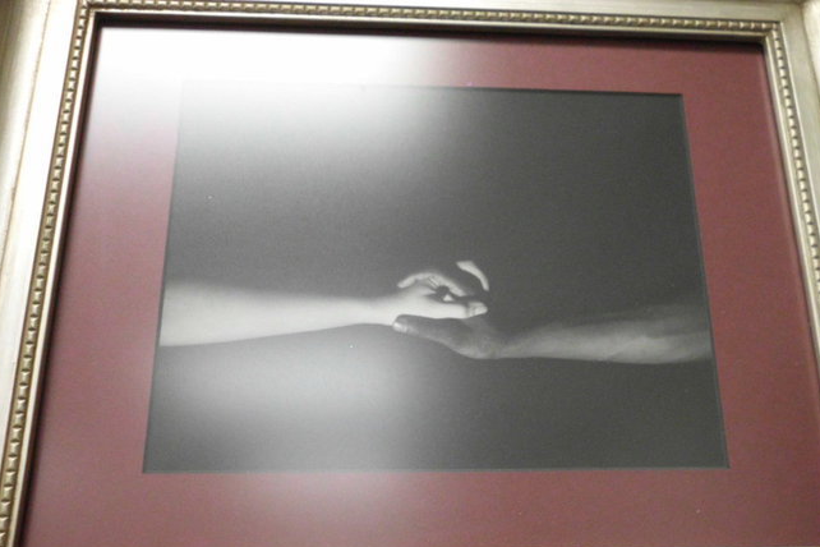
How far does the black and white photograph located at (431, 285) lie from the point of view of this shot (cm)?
70
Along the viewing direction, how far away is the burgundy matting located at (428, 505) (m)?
0.66
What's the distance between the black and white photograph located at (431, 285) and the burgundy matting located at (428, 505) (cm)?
14
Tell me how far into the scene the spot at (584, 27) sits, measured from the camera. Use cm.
78
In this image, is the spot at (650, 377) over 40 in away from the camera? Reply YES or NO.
NO.
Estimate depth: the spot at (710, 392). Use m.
0.70
